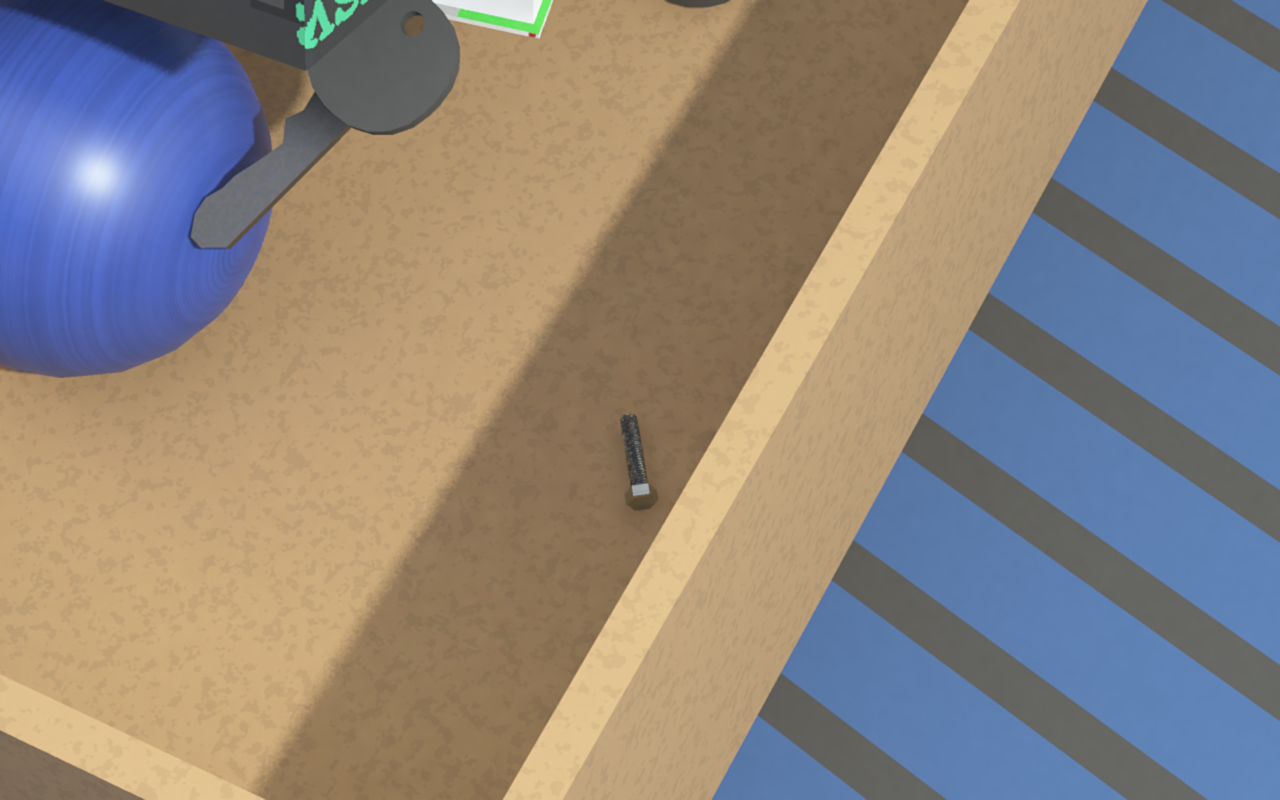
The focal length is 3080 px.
Distance of the point at (8, 549) from the lens, in mm? Return JSON.

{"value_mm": 507}

What is the Euclidean distance between the key at (346, 96) and the point at (517, 324), in mm? Return JSON.

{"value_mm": 63}

depth of the key at (346, 96)
Give it in mm. Return JSON.

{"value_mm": 480}

From the camera, how far is the bolt at (636, 466), in mm? Return JSON.

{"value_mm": 506}

Who's closer to the camera, the point at (600, 713) or the point at (274, 437)? Return JSON.

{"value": "point at (600, 713)"}

Along the viewing direction, how far away is the point at (517, 324), in mm? Return JSON.

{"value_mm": 526}

What distance is there between the bolt at (636, 466) and the point at (54, 38), in mm? Return JSON.

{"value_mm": 116}

Tell me if the point at (1074, 277) is nearer to the camera than 300 millimeters. Return JSON.

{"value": false}

